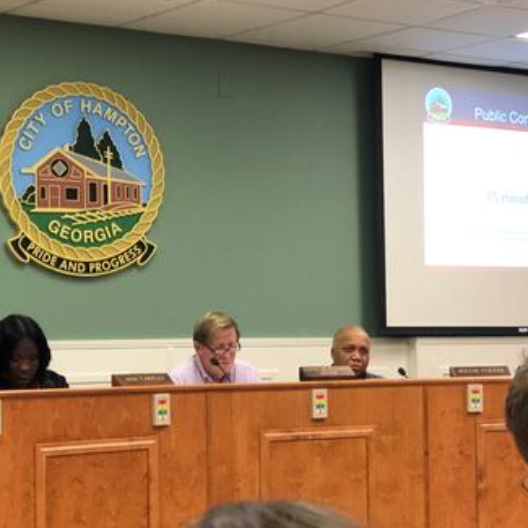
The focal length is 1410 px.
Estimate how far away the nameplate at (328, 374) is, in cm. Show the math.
Opposite edges: (298, 373), (354, 371)
True size ≈ 22.1 cm
Apparent size = sqrt((354 - 298)^2 + (373 - 371)^2) = 56 px
Depth = focal length * true size / apparent size = 1410 * 22.1 / 56 = 556.4 cm
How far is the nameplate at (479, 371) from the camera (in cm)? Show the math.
Opposite edges: (448, 371), (510, 371)
True size ≈ 25.3 cm
Apparent size = 510 - 448 = 62 px
Depth = focal length * true size / apparent size = 1410 * 25.3 / 62 = 575.4 cm
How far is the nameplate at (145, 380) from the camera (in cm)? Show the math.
Opposite edges: (110, 381), (171, 378)
True size ≈ 22.2 cm
Apparent size = sqrt((171 - 110)^2 + (381 - 378)^2) = 61 px
Depth = focal length * true size / apparent size = 1410 * 22.2 / 61 = 513.1 cm
